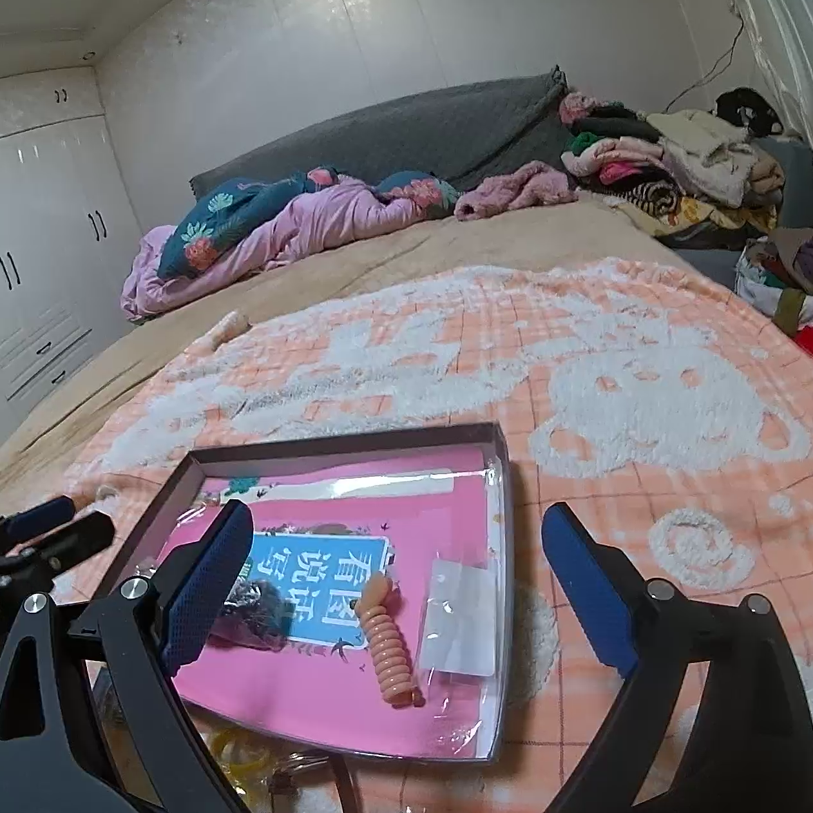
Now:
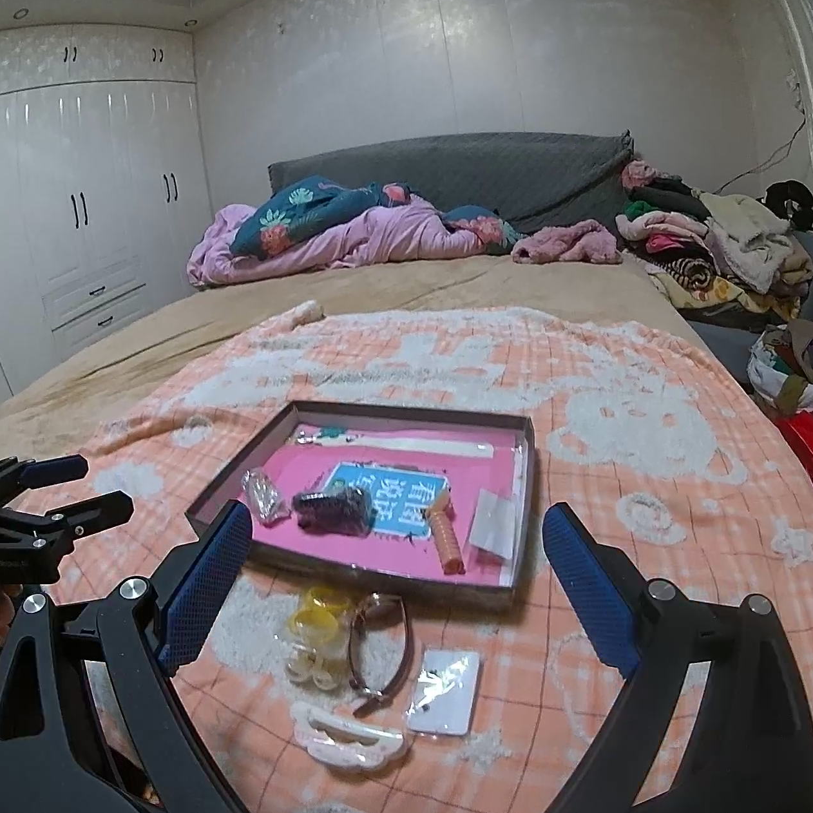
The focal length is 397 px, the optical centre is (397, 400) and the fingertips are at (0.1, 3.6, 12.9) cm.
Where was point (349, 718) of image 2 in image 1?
out of view
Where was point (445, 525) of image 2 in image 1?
[385, 632]
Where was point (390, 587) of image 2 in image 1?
[312, 750]
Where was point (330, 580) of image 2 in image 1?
[240, 726]
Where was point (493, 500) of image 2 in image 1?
[456, 576]
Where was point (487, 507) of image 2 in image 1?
[446, 592]
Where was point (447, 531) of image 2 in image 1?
[388, 643]
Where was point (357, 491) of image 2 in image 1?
[253, 590]
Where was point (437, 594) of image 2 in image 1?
[384, 760]
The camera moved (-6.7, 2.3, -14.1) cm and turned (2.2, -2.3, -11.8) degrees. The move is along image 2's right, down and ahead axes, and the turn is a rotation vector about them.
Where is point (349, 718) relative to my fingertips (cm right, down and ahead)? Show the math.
Match in image 1: out of view, so can't triangulate
Depth by eye ≈ 20.2 cm
Right of the camera ≈ -3.2 cm
Down from the camera ≈ 21.5 cm
From the fingertips = (right, down, depth) - fingertips = (-3.2, 21.5, 20.2) - (0.1, 3.6, 12.9) = (-3.3, 17.9, 7.3) cm
Would closing now pinch that exact spot? no
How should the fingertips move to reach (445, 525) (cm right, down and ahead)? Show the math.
Match in image 1: (385, 632)
Lens distortion: too large to triangulate
Depth by eye ≈ 32.5 cm
Right of the camera ≈ 4.1 cm
Down from the camera ≈ 10.6 cm
From the fingertips = (right, down, depth) - fingertips = (4.1, 10.6, 32.5) - (0.1, 3.6, 12.9) = (4.0, 7.0, 19.6) cm
Would closing now pinch that exact spot? no
